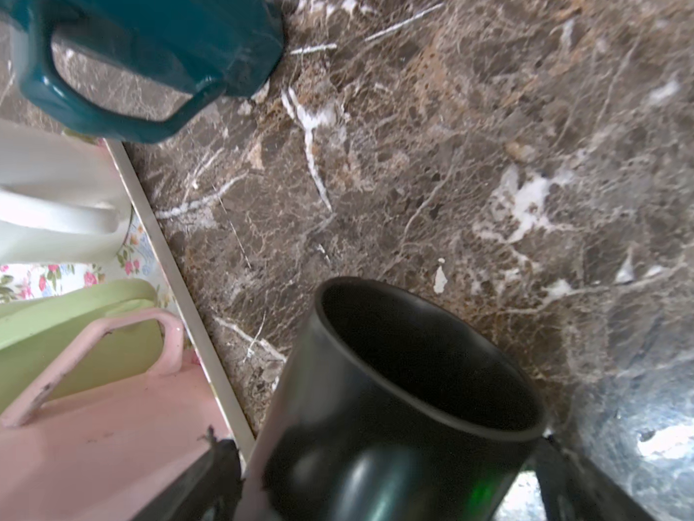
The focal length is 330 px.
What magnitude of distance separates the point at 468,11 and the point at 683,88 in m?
0.09

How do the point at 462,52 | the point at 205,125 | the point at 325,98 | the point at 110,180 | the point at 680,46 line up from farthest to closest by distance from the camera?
the point at 110,180 > the point at 205,125 > the point at 325,98 > the point at 462,52 > the point at 680,46

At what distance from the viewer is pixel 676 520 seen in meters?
0.10

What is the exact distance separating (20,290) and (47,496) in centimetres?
29.0

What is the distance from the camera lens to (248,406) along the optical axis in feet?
0.68

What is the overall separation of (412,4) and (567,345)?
0.16 metres

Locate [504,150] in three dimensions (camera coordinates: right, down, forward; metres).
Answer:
(0.066, -0.043, 0.132)

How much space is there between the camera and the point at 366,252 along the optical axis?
0.545 feet

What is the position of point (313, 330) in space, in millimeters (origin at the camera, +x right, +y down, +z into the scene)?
(-8, 17, 89)

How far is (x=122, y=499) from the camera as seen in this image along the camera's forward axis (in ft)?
0.50

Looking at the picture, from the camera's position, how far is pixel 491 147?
0.441 feet

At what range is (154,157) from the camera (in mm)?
255

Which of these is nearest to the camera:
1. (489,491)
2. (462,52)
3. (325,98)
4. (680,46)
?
(489,491)

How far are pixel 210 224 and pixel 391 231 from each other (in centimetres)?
12.6

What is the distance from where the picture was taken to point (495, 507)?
0.08 metres

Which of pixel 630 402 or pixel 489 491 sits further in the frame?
pixel 630 402

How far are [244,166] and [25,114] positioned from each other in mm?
292

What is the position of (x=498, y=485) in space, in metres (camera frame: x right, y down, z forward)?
(0.038, 0.052, 0.077)

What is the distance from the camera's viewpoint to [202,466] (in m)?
0.09

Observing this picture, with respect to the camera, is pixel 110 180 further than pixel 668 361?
Yes

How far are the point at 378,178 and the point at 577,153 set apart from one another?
0.09 m

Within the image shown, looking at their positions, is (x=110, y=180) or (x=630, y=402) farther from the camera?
(x=110, y=180)

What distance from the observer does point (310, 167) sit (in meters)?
0.18
